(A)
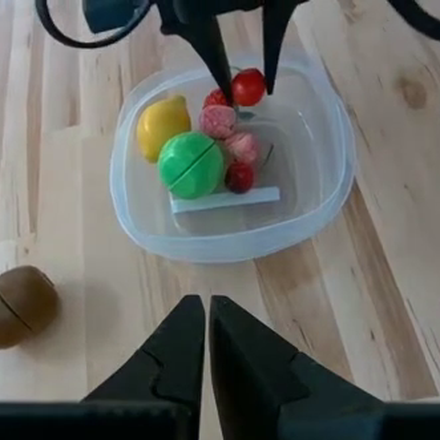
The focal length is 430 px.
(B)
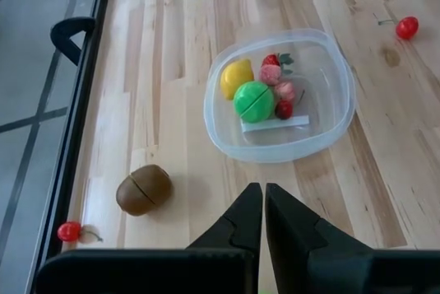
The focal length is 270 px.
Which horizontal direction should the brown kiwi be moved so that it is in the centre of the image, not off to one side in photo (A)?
Right

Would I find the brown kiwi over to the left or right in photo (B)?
Left

